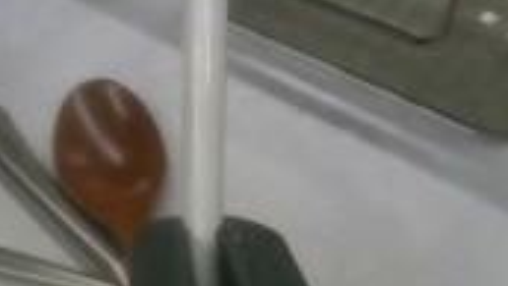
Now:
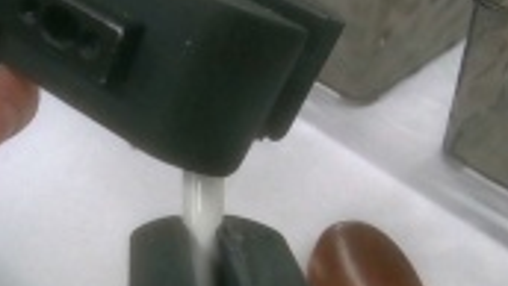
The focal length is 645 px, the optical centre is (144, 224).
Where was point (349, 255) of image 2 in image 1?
[89, 110]
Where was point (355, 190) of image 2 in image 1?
[107, 50]
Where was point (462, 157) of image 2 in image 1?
hidden
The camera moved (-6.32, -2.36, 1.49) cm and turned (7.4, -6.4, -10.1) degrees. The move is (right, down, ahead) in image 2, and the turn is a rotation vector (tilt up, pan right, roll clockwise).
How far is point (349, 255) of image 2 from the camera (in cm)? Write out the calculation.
Match in image 1: (89, 110)
Lens distortion: small
Corrected for the turn = (89, 110) rotated by (-7.4, 6.4, 10.1) degrees = (174, 193)
Shift in x = 174 - 349 = -175 px
Pixels from centre = 174 - 144 = 30 px
Depth = (focal length * move right - pixels from centre * move ahead) / shift = (645 * (-6.32) - 30 * 1.49) / (-175) = (-4076.4 - 44.7) / (-175) = -4121.1 / (-175) = 23.5 cm
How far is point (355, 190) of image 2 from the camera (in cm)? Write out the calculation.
Match in image 1: (107, 50)
Lens distortion: small
Corrected for the turn = (107, 50) rotated by (-7.4, 6.4, 10.1) degrees = (202, 139)
Shift in x = 202 - 355 = -153 px
Pixels from centre = 202 - 144 = 58 px
Depth = (focal length * move right - pixels from centre * move ahead) / shift = (645 * (-6.32) - 58 * 1.49) / (-153) = (-4076.4 - 86.42) / (-153) = -4162.82 / (-153) = 27.2 cm
